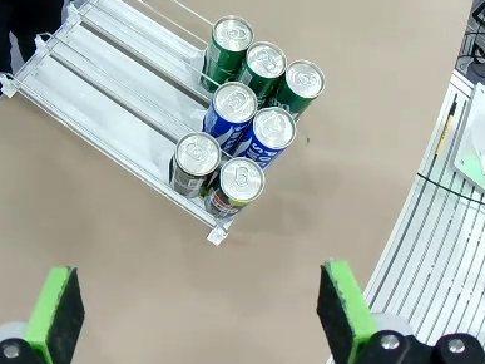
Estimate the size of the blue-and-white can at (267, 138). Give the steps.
True size ≈ 7.0 cm
Edges: (255, 161), (284, 110)
Apparent size = √((284 - 255)² + (161 - 110)²) = 59 px
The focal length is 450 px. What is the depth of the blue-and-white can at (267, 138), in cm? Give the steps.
Depth = focal length · true size / apparent size = 450 · 7.0 / 59 = 53.4 cm
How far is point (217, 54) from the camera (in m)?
0.558
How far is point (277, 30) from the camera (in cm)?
73.0
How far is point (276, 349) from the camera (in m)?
0.553
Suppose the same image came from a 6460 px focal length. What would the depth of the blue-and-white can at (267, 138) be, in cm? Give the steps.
Depth = focal length · true size / apparent size = 6460 · 7.0 / 59 = 766.4 cm
